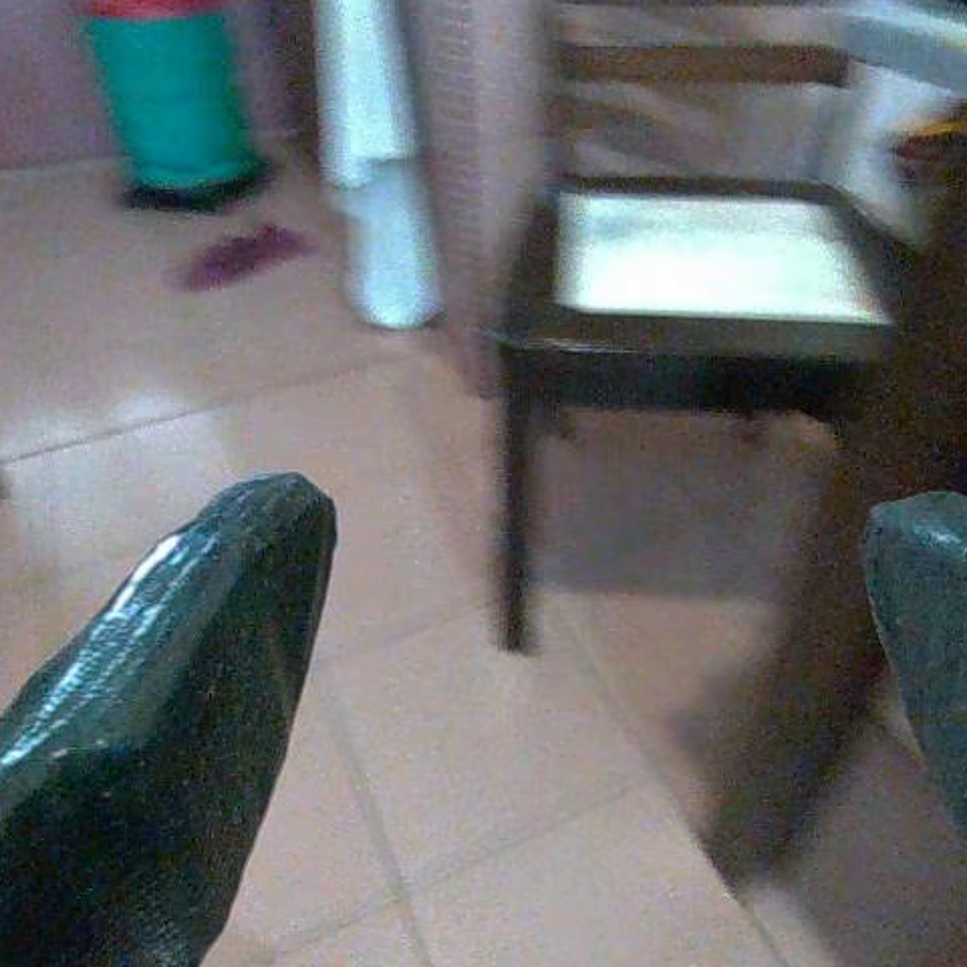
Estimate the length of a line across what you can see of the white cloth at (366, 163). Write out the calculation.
True size ≈ 13.5 cm
Edge pixels: (324, 170), (416, 156)
Apparent size = √((416 − 324)² + (170 − 156)²) = 93 px
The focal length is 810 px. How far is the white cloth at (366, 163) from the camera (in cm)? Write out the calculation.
Distance = focal length × true size ÷ apparent size = 810 × 13.5 ÷ 93 = 117.6 cm
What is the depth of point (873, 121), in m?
0.895
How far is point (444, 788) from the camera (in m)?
0.813
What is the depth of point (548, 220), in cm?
83.4
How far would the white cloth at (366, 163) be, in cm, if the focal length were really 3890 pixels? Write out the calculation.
Distance = focal length × true size ÷ apparent size = 3890 × 13.5 ÷ 93 = 564.7 cm
